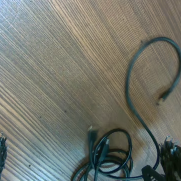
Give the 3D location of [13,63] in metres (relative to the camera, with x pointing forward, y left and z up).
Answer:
(0.220, 0.105, 0.038)

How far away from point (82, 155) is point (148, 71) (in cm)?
19.3

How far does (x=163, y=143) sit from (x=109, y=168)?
13.1 centimetres

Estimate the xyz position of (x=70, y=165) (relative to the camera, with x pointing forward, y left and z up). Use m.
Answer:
(0.295, 0.037, -0.136)

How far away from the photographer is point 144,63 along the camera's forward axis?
0.937 ft

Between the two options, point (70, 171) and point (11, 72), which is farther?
point (70, 171)

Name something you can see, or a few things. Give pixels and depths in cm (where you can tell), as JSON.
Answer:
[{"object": "coil", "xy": [113, 153], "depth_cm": 31.9}, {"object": "looped cord", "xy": [127, 86]}]

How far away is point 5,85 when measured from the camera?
0.225 metres

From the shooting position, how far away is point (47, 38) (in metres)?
0.226

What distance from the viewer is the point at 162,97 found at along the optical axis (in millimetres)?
319

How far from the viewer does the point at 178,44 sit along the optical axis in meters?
0.297

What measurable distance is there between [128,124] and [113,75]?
104 mm

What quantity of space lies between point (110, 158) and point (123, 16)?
10.09 inches

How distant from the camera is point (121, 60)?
27.1 cm

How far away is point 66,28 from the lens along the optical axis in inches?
9.06

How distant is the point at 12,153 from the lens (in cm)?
25.5

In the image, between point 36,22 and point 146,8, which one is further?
point 146,8

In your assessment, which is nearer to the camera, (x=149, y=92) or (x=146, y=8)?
(x=146, y=8)
